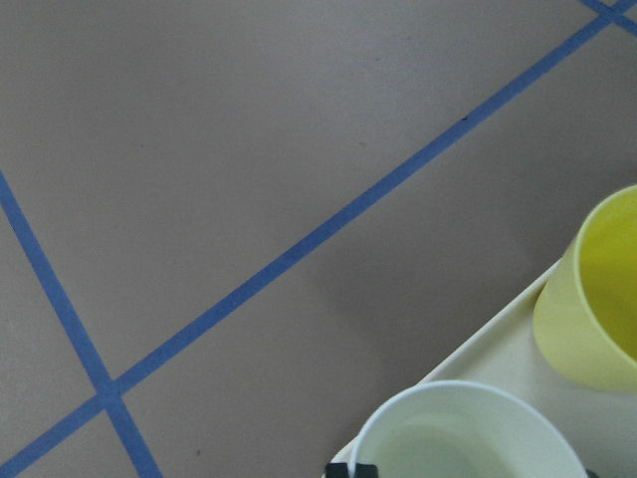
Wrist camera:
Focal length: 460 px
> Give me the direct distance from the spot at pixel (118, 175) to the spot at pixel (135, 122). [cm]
4
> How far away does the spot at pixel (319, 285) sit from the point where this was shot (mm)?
263
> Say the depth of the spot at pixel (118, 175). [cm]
31
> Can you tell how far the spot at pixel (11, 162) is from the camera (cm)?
32
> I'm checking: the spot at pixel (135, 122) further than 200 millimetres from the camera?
yep
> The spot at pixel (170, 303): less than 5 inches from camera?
nope
